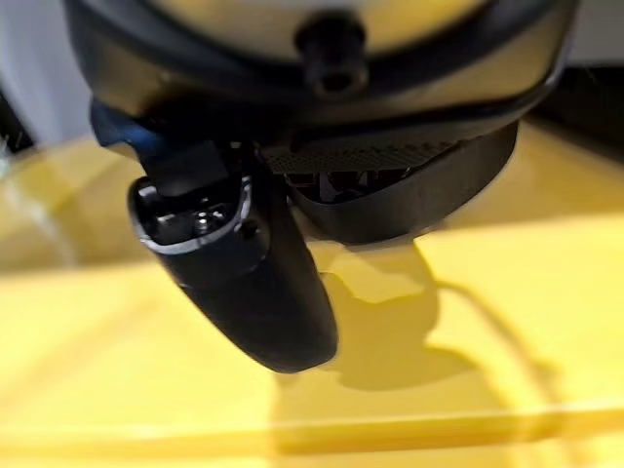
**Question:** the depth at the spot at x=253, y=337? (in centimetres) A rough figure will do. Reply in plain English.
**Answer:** The camera sees the spot at x=253, y=337 at a depth of 7 centimetres.

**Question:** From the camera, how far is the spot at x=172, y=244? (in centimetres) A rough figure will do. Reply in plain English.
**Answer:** From the lens, the spot at x=172, y=244 is about 6 centimetres away.

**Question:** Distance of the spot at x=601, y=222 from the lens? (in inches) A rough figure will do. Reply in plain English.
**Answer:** Measured from the camera, the spot at x=601, y=222 is 5 inches away.

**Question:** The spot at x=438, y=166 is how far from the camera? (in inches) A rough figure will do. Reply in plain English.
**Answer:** From the viewpoint of this photo, the spot at x=438, y=166 is 5 inches away.

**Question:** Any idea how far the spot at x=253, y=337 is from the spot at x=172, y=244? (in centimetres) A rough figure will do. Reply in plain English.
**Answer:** In the real scene, the spot at x=253, y=337 and the spot at x=172, y=244 are separated by 3 centimetres, point to point.

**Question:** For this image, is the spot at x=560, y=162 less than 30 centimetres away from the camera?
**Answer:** yes

